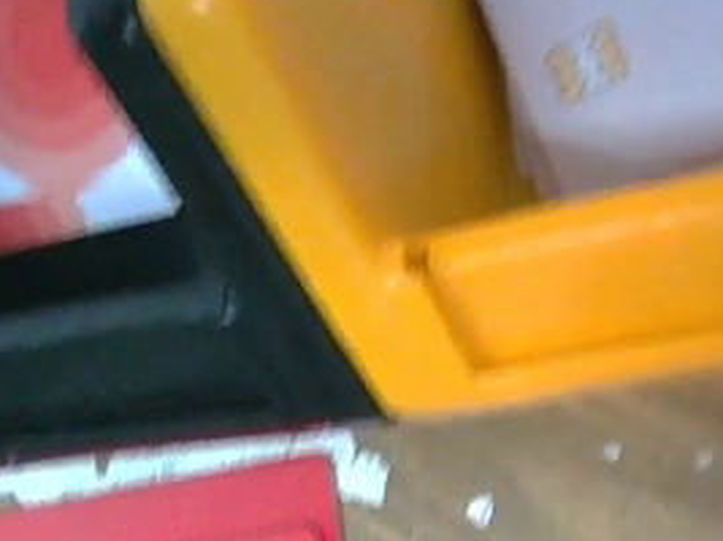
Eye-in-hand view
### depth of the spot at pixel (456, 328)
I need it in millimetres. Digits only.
138

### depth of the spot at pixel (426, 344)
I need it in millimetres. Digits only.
139

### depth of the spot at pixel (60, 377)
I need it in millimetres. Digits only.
174

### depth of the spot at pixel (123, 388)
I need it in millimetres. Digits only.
171

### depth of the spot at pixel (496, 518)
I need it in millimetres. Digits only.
173

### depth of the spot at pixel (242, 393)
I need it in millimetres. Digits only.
161

